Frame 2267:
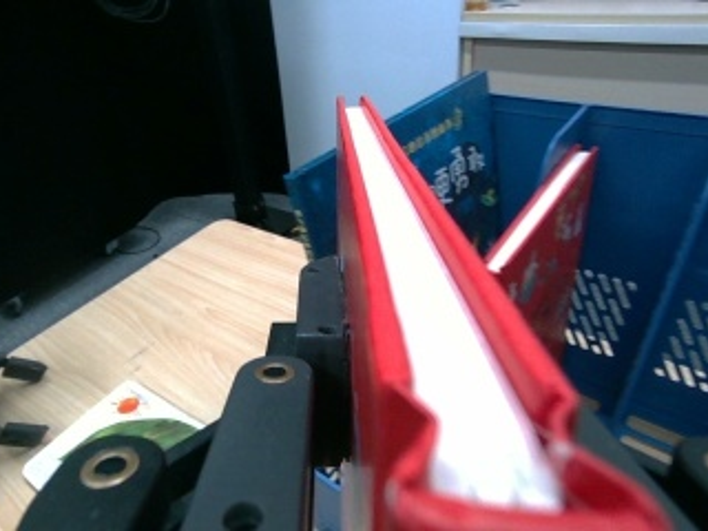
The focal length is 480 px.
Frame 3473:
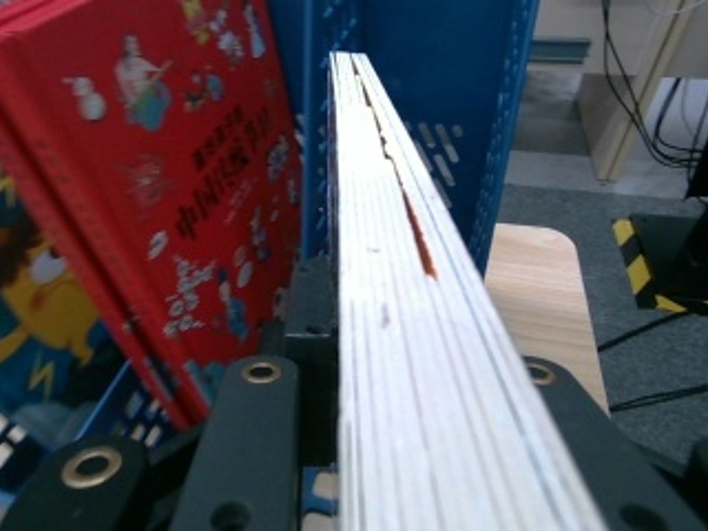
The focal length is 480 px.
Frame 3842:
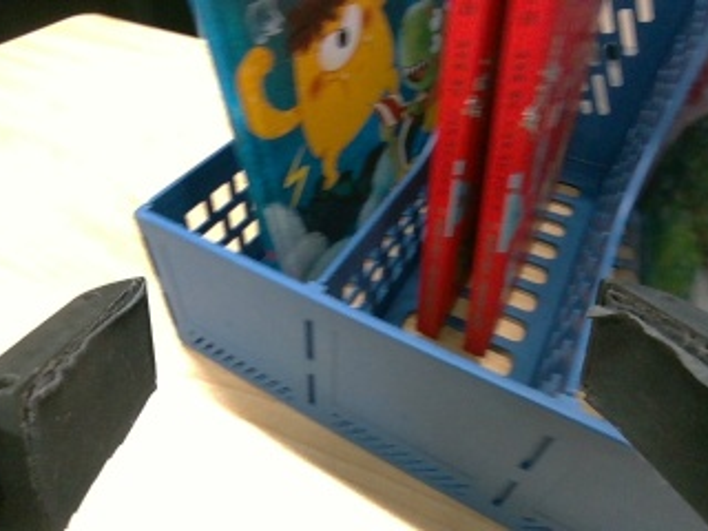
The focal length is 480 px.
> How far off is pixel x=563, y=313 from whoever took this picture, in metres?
0.24m
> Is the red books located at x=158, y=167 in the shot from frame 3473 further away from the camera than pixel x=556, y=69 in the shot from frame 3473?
No
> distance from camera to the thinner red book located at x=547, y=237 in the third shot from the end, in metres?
0.29m
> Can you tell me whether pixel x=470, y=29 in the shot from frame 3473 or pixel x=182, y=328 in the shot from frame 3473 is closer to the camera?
Pixel x=182, y=328 in the shot from frame 3473
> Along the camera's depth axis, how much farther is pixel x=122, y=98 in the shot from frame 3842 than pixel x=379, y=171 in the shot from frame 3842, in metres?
0.15m
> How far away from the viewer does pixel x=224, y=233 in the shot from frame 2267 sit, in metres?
0.77m
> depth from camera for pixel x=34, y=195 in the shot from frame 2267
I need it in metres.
1.42m
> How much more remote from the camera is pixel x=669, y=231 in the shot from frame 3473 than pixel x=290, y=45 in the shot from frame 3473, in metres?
1.01m
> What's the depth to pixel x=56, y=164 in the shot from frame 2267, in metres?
1.45m
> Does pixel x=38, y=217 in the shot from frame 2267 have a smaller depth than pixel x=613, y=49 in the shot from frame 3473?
No
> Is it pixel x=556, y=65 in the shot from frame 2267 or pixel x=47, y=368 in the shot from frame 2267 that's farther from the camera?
Pixel x=556, y=65 in the shot from frame 2267
